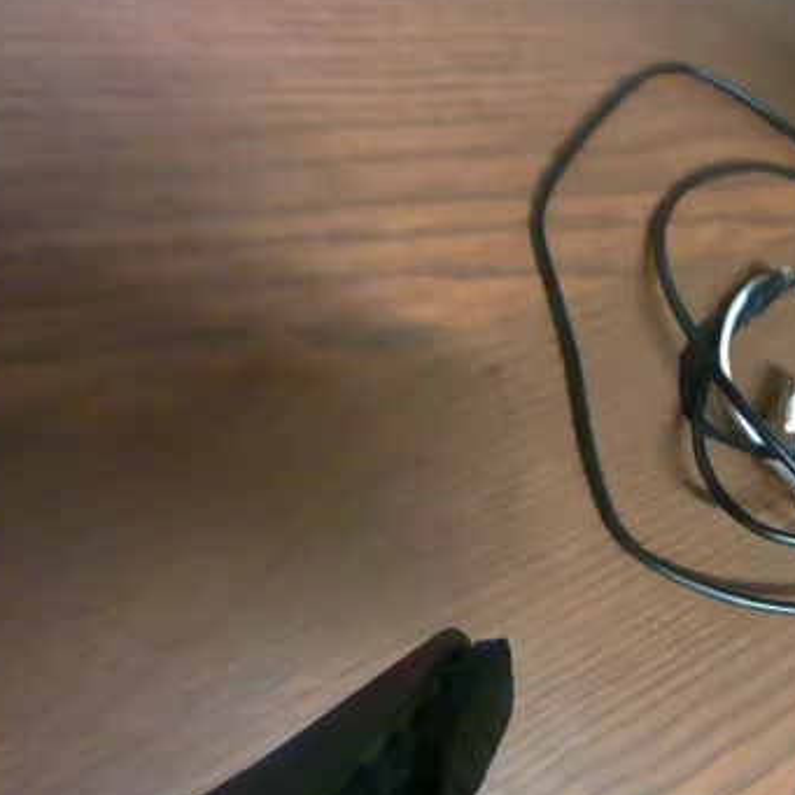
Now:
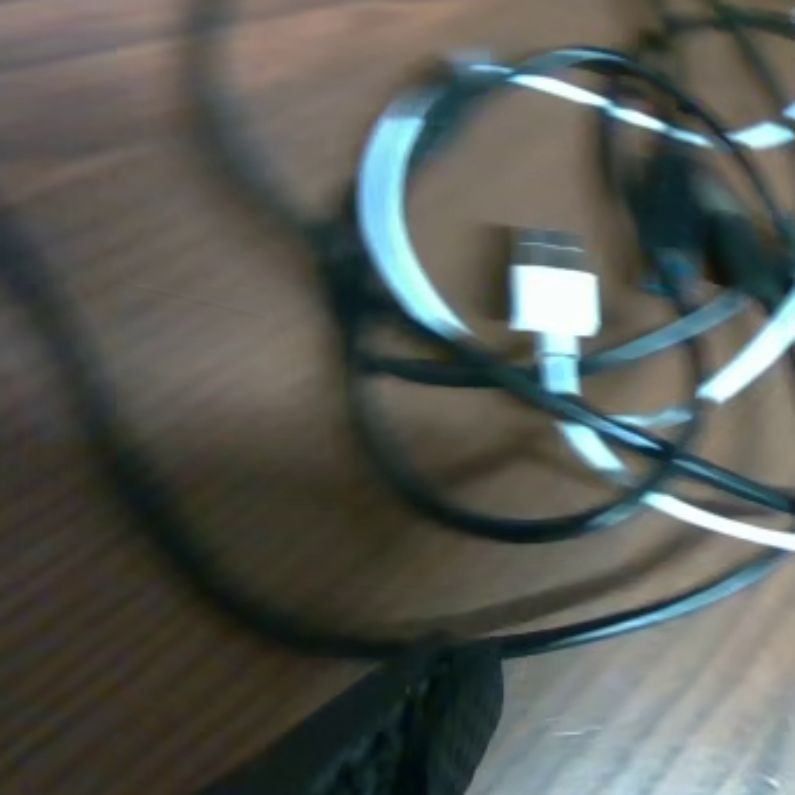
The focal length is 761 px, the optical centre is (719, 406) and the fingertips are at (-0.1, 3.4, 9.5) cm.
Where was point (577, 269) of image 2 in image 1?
out of view
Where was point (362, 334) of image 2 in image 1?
[698, 405]
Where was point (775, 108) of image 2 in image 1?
out of view
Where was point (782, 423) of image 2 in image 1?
out of view
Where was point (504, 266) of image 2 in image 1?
[774, 391]
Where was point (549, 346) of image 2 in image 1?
out of view
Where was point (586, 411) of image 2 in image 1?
out of view
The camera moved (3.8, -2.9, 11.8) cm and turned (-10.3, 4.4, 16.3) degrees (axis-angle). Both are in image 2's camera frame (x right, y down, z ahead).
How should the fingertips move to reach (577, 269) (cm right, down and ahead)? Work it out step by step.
In image 1: out of view, so can't triangulate
Depth ≈ 17.2 cm
Right of the camera = (x − centre x) × depth ÷ focal length = (577 − 719) × 17.2 ÷ 761 = -3.2 cm
Down from the camera = (y − centre y) × depth ÷ focal length = (269 − 406) × 17.2 ÷ 761 = -3.1 cm
From the fingertips = (right, down, depth) − fingertips = (-3.2, -3.1, 17.2) − (-0.1, 3.4, 9.5) = (-3.1, -6.5, 7.7) cm
If I closed now, would that point be between the fingertips? no
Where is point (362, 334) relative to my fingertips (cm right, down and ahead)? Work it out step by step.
In image 1: (698, 405)
Lens distortion: small
With the camera's turn undone = (698, 405) rotated by (10.3, -4.4, -16.3) degrees = (620, 283)
Parallax in x = 620 − 362 = 258 px
Pixels from centre = 620 − 719 = -99 px
Depth = (focal length × move right − pixels from centre × move ahead) ÷ parallax = (761 × 3.8 − (-99) × 11.8) ÷ 258 = (2891.8 − (-1168.2)) ÷ 258 = 4060 ÷ 258 = 15.7 cm
Right of the camera = (x − centre x) × depth ÷ focal length = (362 − 719) × 15.7 ÷ 761 = -7.4 cm
Down from the camera = (y − centre y) × depth ÷ focal length = (334 − 406) × 15.7 ÷ 761 = -1.5 cm
From the fingertips = (right, down, depth) − fingertips = (-7.4, -1.5, 15.7) − (-0.1, 3.4, 9.5) = (-7.3, -4.9, 6.2) cm
If I closed now, would that point be between the fingertips? no
